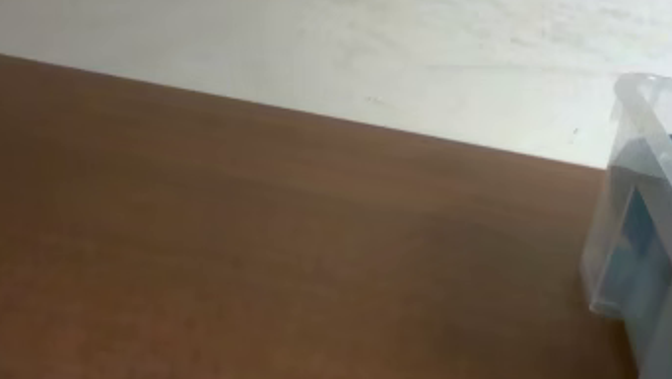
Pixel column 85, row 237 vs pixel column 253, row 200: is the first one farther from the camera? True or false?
false

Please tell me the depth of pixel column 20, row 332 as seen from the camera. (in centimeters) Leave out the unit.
33.9

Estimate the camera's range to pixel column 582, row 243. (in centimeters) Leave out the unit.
49.4

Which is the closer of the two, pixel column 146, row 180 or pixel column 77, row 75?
pixel column 146, row 180

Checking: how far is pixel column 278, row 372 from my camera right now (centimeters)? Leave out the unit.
33.8

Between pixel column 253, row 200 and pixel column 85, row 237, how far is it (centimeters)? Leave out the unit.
12.3

